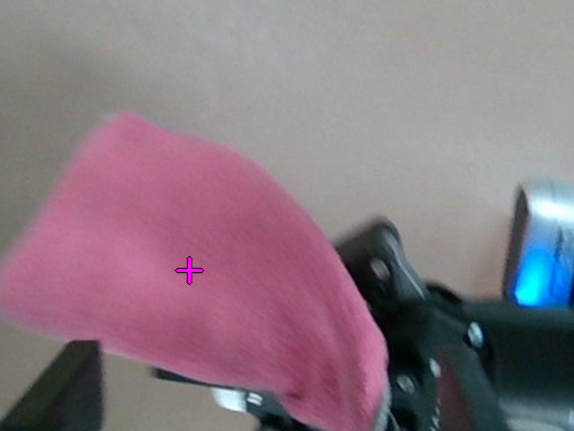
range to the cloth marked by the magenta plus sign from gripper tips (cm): 5
